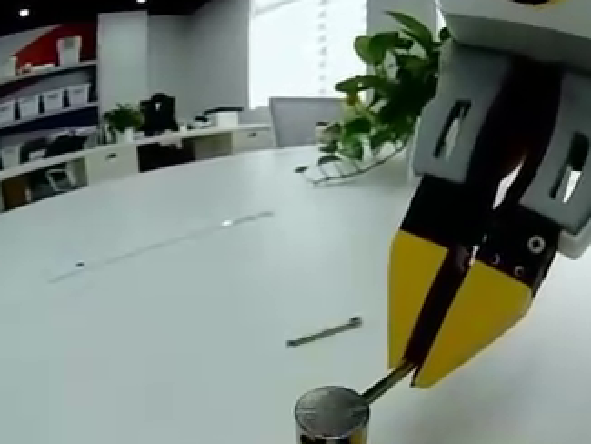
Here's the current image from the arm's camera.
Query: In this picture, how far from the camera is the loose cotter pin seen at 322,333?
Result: approximately 23 centimetres
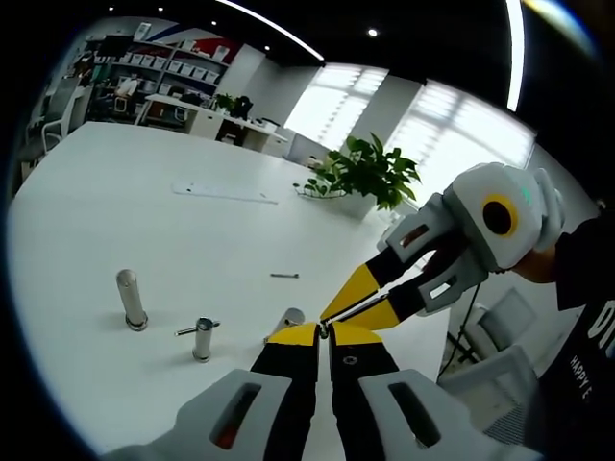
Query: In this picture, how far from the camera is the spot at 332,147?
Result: approximately 322 centimetres
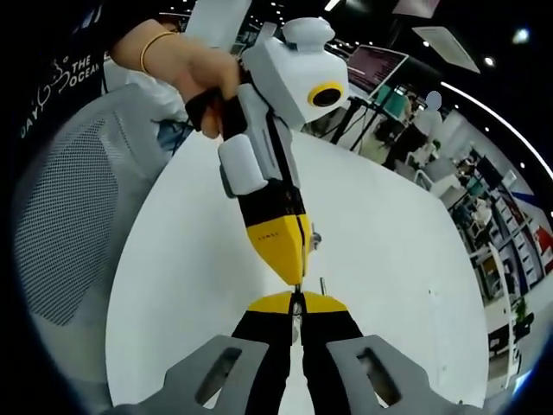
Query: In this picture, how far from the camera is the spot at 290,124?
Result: approximately 15 centimetres
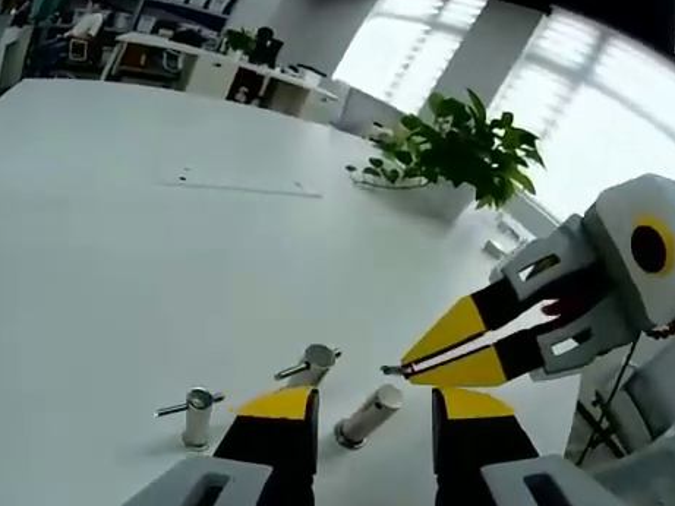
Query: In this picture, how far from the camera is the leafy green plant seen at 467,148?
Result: approximately 70 centimetres
